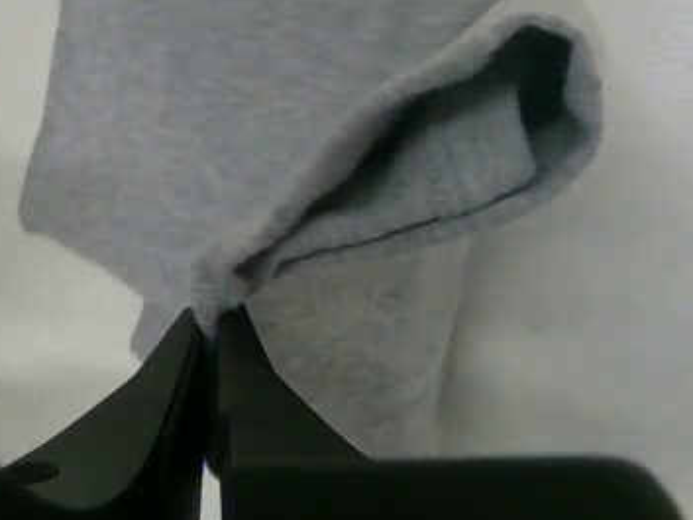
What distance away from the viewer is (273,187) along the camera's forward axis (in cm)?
30.7

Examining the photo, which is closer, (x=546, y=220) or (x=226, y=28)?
(x=546, y=220)

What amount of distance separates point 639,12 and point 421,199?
0.361 feet

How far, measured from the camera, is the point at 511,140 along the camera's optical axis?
0.188 metres

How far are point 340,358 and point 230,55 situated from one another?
0.145m

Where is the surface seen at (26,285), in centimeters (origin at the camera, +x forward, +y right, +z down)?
(39.9, -17.2, 1.4)

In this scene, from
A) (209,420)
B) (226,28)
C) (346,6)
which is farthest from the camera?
(226,28)

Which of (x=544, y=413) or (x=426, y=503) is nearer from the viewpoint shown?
(x=426, y=503)

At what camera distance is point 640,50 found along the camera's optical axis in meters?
0.245

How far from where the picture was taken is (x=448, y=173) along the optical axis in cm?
18.7

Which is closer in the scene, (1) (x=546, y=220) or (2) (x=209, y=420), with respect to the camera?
(2) (x=209, y=420)

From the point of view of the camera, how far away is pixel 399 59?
277mm

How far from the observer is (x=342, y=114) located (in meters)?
0.289

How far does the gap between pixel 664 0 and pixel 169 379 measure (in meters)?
0.203

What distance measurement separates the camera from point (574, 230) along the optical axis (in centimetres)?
25.9

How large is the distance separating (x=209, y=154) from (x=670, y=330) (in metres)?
0.185

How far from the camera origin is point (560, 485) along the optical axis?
35mm

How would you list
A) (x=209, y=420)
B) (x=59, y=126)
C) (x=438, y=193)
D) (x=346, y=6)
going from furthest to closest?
(x=59, y=126), (x=346, y=6), (x=438, y=193), (x=209, y=420)

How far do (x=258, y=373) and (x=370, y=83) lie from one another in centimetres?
19.4

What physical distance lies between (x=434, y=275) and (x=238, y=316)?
0.441 ft

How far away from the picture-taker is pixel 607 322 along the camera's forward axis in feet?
0.844

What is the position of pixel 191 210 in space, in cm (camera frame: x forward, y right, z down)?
(33.1, -6.8, -2.2)

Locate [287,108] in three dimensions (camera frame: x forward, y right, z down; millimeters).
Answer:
(302, -24, -60)
